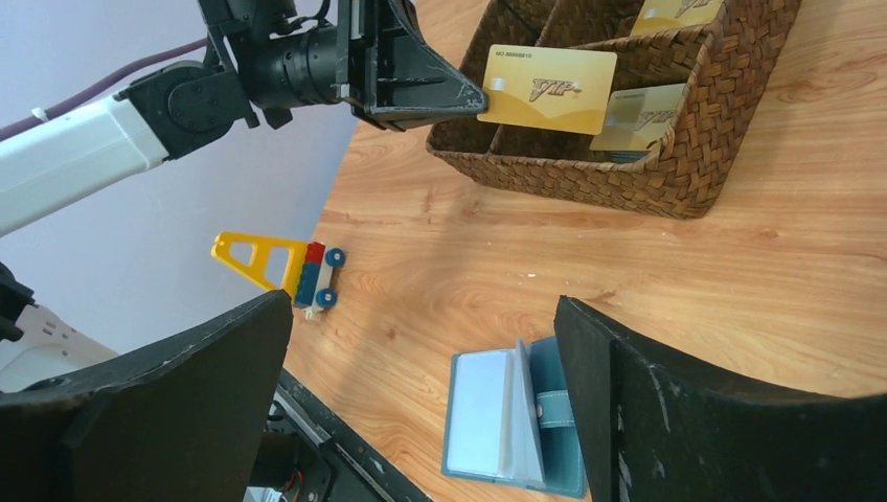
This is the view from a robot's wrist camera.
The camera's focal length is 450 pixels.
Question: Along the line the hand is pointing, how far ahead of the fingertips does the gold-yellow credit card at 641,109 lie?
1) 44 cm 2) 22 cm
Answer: 2)

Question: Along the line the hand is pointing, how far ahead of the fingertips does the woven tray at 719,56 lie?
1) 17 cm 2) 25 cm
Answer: 1)

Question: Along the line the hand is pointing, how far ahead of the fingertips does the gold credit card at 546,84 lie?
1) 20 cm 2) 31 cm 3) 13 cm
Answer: 1)

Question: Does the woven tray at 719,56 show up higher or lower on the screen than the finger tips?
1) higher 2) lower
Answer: 1)

